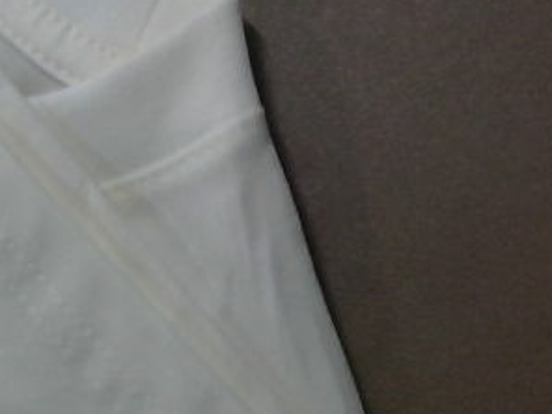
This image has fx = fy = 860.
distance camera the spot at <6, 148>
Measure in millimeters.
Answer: 166
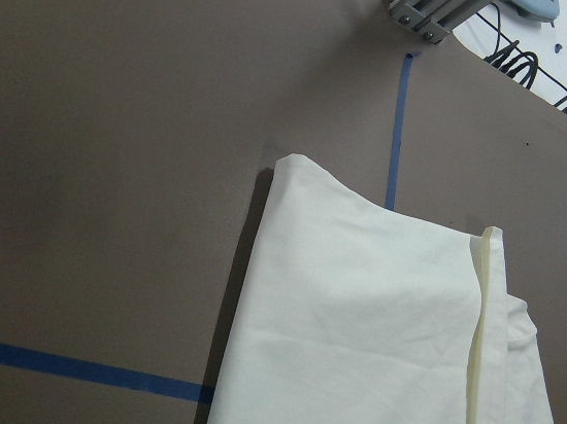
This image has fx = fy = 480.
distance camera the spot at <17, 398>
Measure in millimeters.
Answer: 252
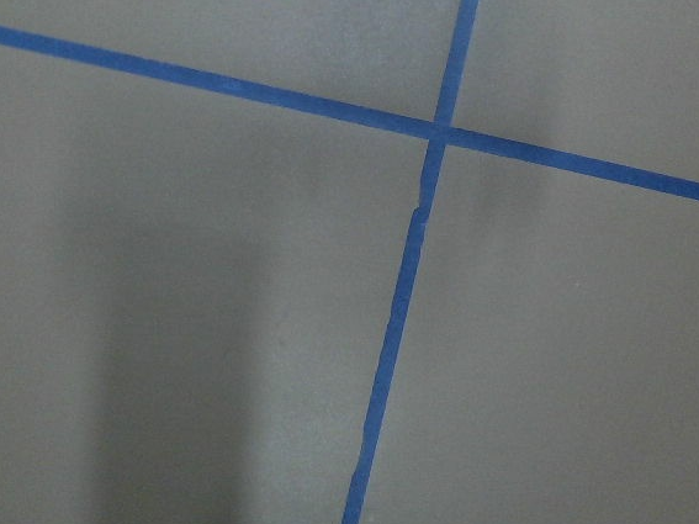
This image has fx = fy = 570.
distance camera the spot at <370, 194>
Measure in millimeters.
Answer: 327
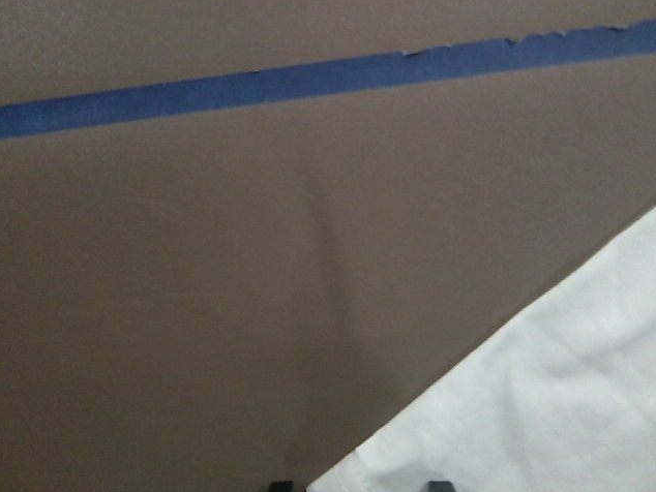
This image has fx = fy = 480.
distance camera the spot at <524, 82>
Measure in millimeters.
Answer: 145
